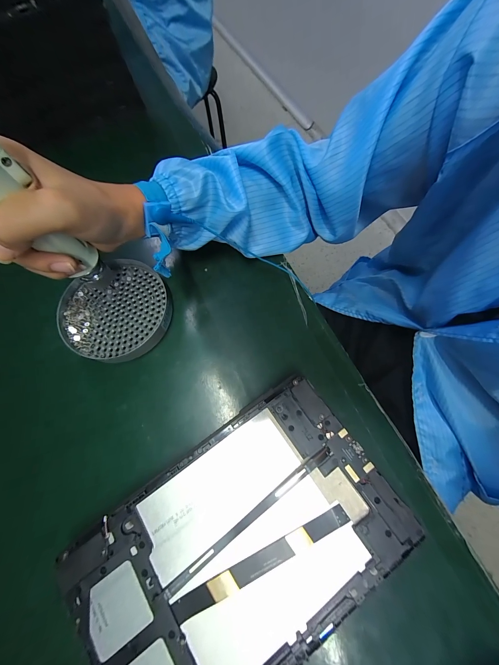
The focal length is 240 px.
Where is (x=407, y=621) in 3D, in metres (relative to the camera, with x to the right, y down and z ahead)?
(0.124, 0.226, 0.191)

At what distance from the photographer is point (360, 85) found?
1.27 meters

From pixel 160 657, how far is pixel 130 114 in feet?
2.00

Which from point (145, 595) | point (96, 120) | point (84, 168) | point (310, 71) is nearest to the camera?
point (145, 595)

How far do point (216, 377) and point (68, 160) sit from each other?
422 mm

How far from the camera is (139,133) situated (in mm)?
398

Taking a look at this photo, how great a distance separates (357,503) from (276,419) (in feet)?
0.29

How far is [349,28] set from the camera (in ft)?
3.50

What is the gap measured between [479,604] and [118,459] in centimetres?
31.4

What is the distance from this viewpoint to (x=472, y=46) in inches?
6.05

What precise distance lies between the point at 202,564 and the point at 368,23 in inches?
71.77

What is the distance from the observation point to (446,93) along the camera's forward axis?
17.5 centimetres

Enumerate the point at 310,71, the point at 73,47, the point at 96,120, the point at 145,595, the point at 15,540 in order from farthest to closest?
the point at 310,71, the point at 96,120, the point at 73,47, the point at 15,540, the point at 145,595

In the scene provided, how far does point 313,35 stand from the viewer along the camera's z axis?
1102 millimetres

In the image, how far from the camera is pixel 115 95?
1.174 ft

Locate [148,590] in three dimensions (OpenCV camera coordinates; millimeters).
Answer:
(-74, 188, 178)

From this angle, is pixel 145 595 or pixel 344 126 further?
pixel 344 126

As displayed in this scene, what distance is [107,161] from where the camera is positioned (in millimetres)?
405

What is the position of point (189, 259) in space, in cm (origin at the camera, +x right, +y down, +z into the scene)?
(-7.4, -8.9, 30.0)

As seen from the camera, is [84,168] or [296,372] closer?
[296,372]

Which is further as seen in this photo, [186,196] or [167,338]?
[167,338]

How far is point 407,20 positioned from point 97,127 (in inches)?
59.51

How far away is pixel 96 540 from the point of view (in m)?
0.18
